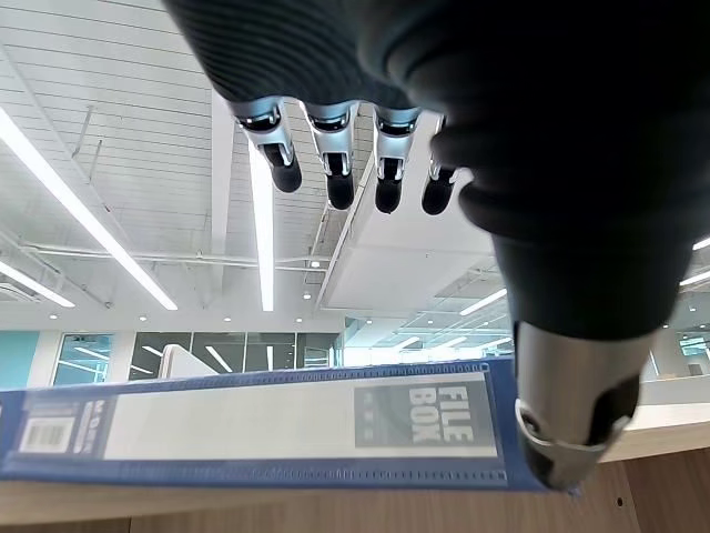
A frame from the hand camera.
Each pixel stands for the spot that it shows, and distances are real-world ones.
> I'm wondering how far the spot at [636, 244] is from the spot at [341, 144].
12.6 cm
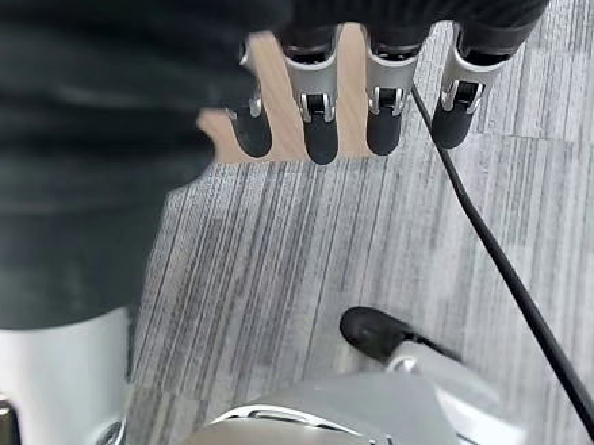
> I'm wondering how far the spot at [175, 432] is from the spot at [96, 192].
65.0 cm
